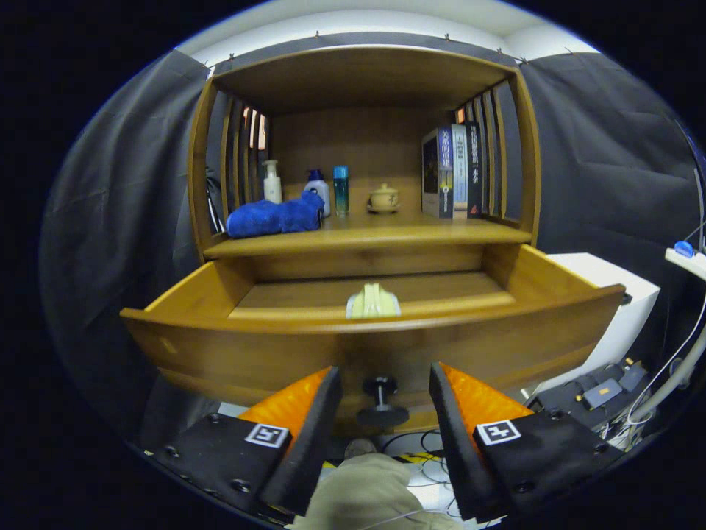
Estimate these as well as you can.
Measure how far the bench located at column 365, row 236 and the blue towel located at column 275, row 216 are from each other. I need it in centimeters.
=> 17.9 cm
Distance from camera to the slim teal bottle located at column 340, row 190: does it exceed 80 cm? (yes/no)
=> No
Camera-to-white pump bottle located at column 273, row 182 range? I need it in centimeters.
=> 57.9 cm
